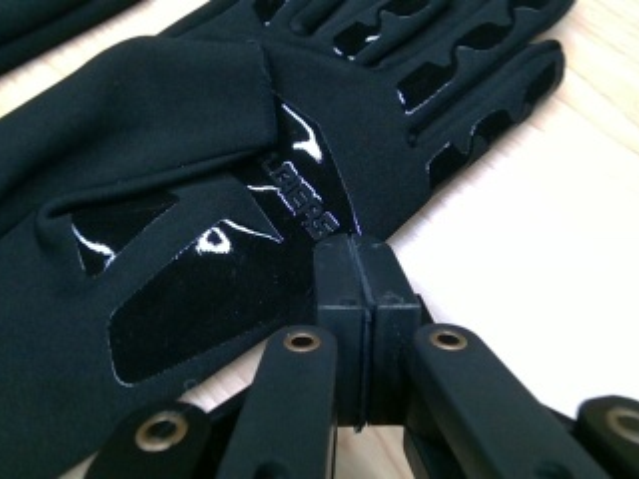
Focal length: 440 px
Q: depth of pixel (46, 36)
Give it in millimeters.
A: Roughly 151 mm.
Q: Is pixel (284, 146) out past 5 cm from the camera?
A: yes
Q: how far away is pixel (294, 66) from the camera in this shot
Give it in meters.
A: 0.13 m.
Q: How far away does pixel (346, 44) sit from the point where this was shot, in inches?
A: I'd estimate 5 in.
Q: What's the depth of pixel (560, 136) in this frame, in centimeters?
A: Somewhere near 13 cm.
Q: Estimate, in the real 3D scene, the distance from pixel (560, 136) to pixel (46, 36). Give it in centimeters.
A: Around 17 cm.
